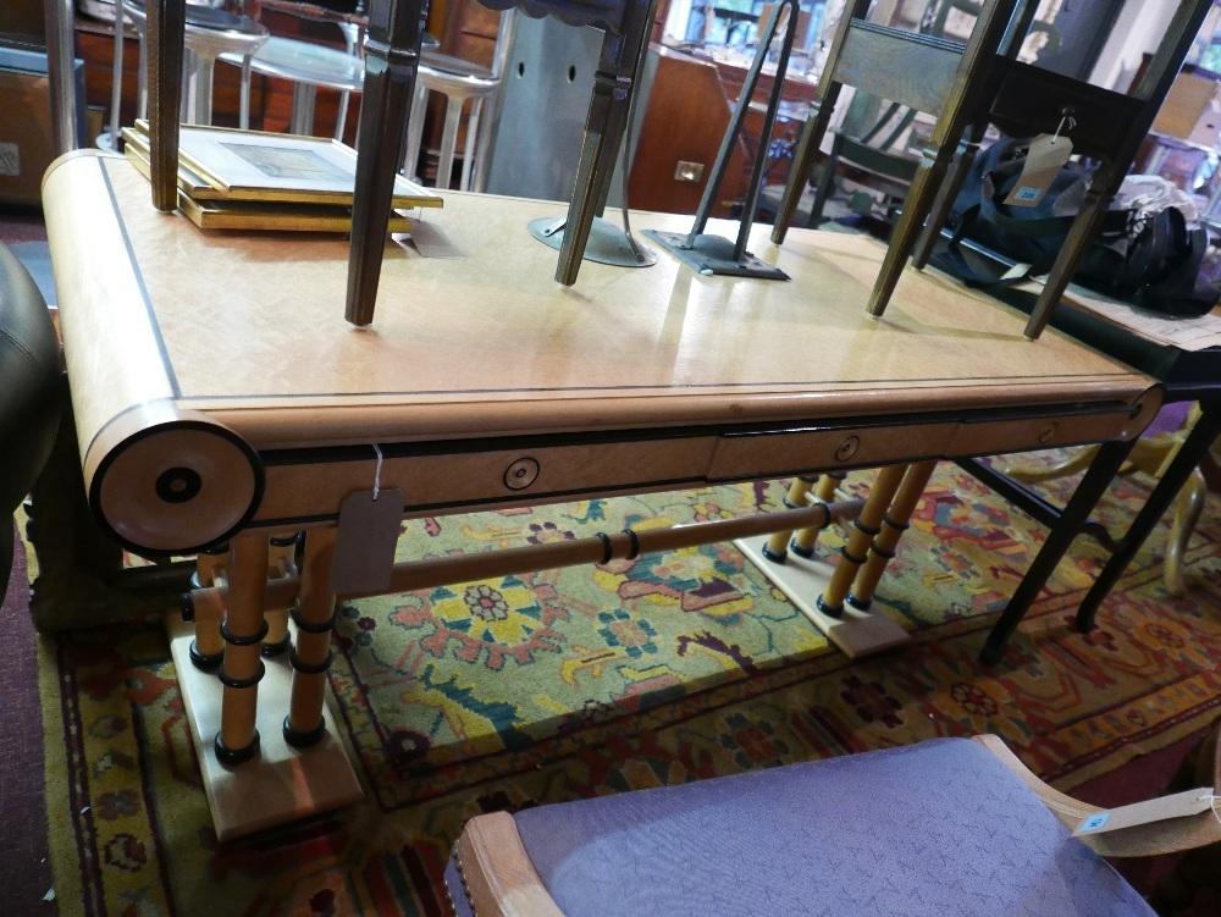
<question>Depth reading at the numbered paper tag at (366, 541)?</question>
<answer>3.4 ft.</answer>
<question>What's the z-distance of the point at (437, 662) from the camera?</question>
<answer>5.4 ft.</answer>
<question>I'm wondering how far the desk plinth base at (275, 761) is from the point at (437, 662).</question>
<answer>1.0 ft.</answer>
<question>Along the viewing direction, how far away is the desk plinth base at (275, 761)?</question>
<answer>4.5 ft.</answer>
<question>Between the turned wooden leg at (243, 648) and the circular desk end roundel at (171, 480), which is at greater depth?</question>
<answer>The turned wooden leg.</answer>
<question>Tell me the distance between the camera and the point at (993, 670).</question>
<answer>6.4 ft.</answer>
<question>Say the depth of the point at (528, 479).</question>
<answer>3.6 ft.</answer>
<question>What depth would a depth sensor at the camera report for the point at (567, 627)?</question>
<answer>5.9 ft.</answer>
